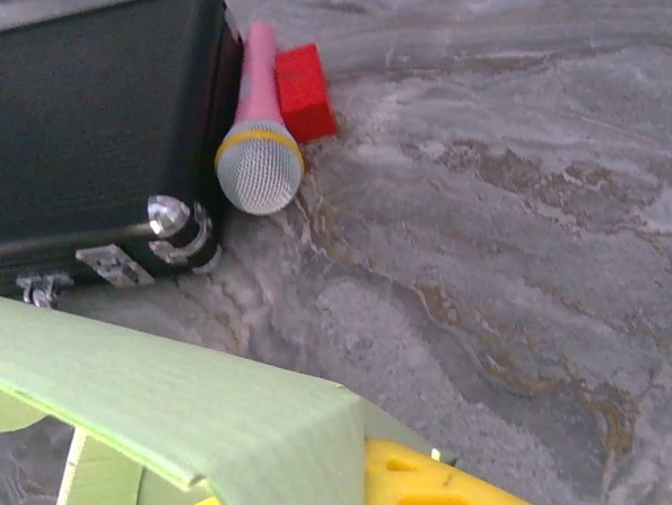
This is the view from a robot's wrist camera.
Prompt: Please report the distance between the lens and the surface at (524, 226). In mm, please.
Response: 281 millimetres.

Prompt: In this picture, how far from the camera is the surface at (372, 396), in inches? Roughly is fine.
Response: 10 inches.

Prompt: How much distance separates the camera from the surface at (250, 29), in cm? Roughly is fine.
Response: 40 centimetres.

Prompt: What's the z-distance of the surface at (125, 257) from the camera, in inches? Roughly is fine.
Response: 11 inches.

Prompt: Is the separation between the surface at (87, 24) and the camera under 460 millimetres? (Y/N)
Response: Y.

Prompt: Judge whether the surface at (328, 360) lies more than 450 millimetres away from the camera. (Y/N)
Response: N.

